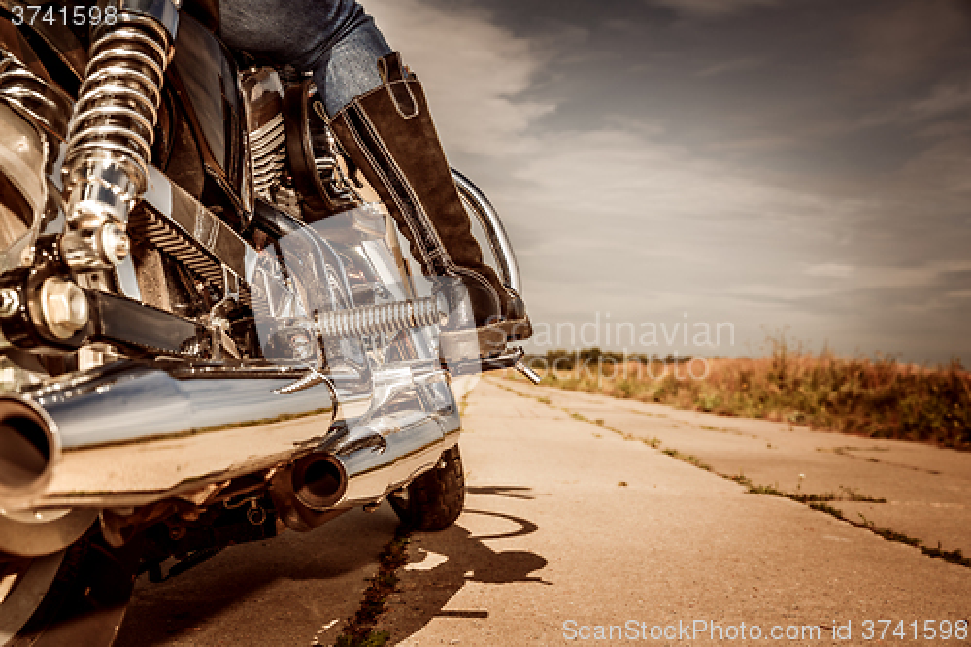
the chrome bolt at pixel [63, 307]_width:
3.7cm.
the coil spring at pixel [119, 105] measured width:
7.4cm.
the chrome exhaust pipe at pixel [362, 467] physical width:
9.4cm.
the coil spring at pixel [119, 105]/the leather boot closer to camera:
The coil spring.
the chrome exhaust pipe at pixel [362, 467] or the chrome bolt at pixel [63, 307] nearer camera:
The chrome bolt.
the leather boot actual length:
41.1cm.
